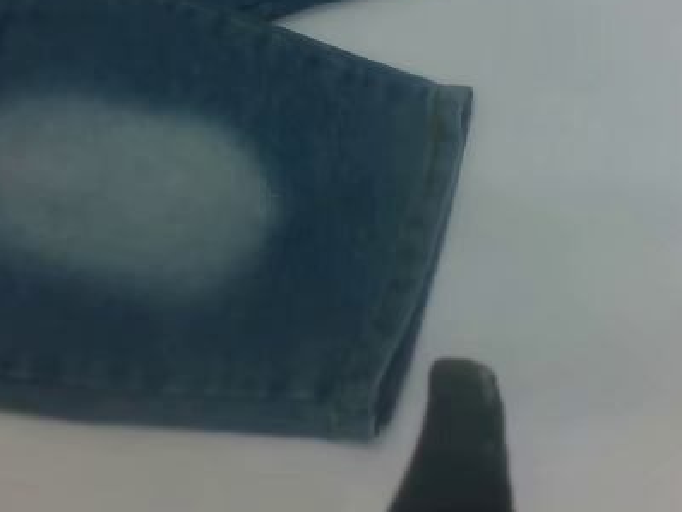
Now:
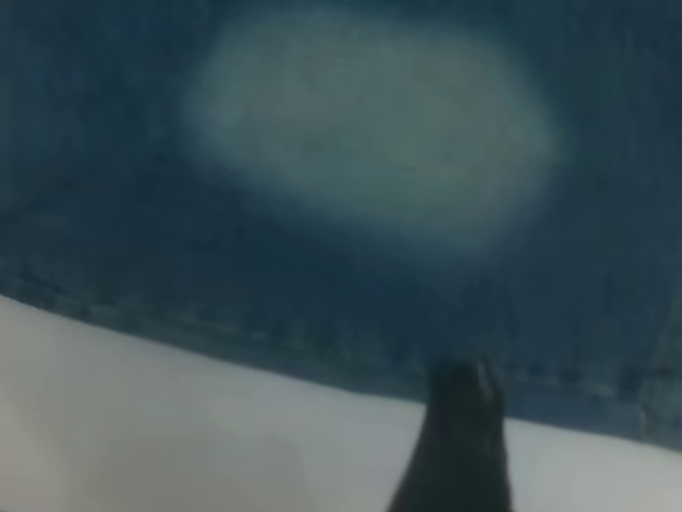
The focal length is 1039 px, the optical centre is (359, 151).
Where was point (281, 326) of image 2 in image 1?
[9, 360]
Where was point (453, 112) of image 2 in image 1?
[186, 180]
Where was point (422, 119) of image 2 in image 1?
[158, 185]
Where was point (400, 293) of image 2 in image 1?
[127, 326]
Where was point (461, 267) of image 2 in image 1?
[185, 303]
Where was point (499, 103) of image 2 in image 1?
[226, 174]
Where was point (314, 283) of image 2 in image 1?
[46, 320]
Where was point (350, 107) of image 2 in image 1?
[94, 175]
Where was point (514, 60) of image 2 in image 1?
[240, 141]
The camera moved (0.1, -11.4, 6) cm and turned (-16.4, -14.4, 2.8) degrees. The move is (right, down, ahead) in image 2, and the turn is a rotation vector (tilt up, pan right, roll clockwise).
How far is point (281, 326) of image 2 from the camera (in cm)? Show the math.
In image 1: (9, 360)
Lens distortion: small
Corrected for the turn = (9, 360) rotated by (16.4, 14.4, -2.8) degrees = (290, 65)
Disparity in y = 65 - 326 = -261 px
Pixels from centre = 65 - 151 = -86 px
Depth = (focal length * move down - pixels from centre * move ahead) / disparity = (1039 * (-11.4) - (-86) * 6) / (-261) = (-11844.6 - (-516)) / (-261) = -11328.6 / (-261) = 43.4 cm
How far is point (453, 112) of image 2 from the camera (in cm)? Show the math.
In image 1: (186, 180)
Lens distortion: small
Corrected for the turn = (186, 180) rotated by (16.4, 14.4, -2.8) degrees = (443, -122)
Disparity in y = -122 - 112 = -234 px
Pixels from centre = -122 - 151 = -273 px
Depth = (focal length * move down - pixels from centre * move ahead) / disparity = (1039 * (-11.4) - (-273) * 6) / (-234) = (-11844.6 - (-1638)) / (-234) = -10206.6 / (-234) = 43.6 cm
